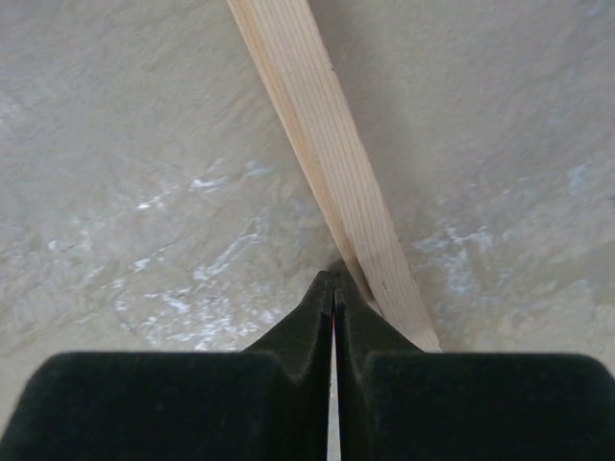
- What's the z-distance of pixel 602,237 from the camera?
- I'd estimate 14.4 centimetres.
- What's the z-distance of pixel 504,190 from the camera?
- I'd estimate 13.9 centimetres.
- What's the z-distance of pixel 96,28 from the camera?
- I'd estimate 12.6 centimetres.
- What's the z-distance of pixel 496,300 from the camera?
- I'd estimate 15.4 centimetres.
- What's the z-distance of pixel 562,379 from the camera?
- I'd estimate 3.1 centimetres.
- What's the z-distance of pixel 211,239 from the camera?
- I'd estimate 14.8 centimetres.
